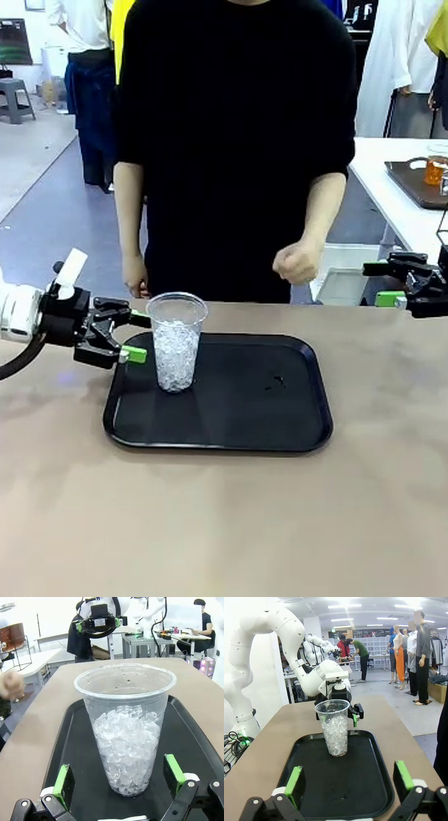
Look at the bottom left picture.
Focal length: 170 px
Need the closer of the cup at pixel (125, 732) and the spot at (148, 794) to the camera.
The cup at pixel (125, 732).
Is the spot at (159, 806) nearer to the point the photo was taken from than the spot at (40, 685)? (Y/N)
Y.
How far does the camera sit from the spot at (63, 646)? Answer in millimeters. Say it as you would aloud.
Three thousand three hundred eighty-eight millimetres.
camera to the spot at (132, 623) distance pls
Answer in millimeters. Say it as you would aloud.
Two thousand eight hundred seventy-three millimetres.
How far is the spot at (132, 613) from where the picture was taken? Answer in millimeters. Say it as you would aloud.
Two thousand seven hundred sixty-two millimetres.
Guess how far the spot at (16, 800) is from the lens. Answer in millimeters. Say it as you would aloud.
One hundred ninety-eight millimetres.
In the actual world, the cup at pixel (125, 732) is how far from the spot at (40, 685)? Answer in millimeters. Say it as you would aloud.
Nine hundred forty millimetres.
